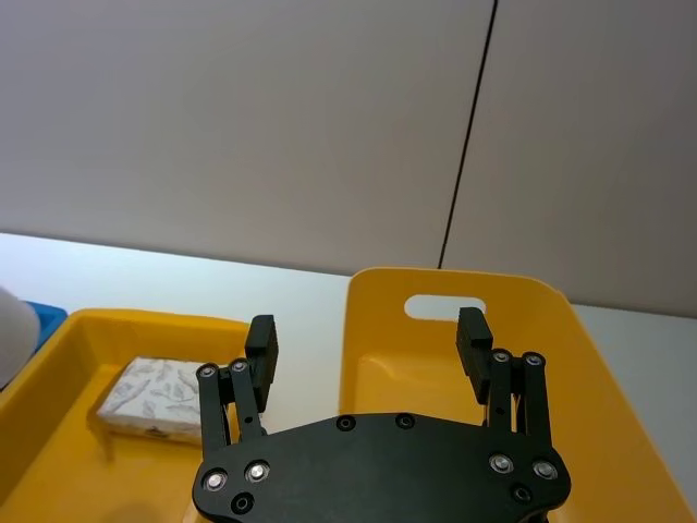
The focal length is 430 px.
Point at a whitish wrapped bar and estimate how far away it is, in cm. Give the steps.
Pixel: (148, 393)
Opposite edges: (147, 434), (154, 358)
Size in pixels = sqrt((154 - 147)^2 + (434 - 358)^2) = 76 px
Actual size ≈ 6.2 cm
Depth = focal length * actual size / size in pixels = 430 * 6.2 / 76 = 35.1 cm
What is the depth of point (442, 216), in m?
0.505
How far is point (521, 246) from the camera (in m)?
0.517
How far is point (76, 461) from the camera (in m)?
0.341
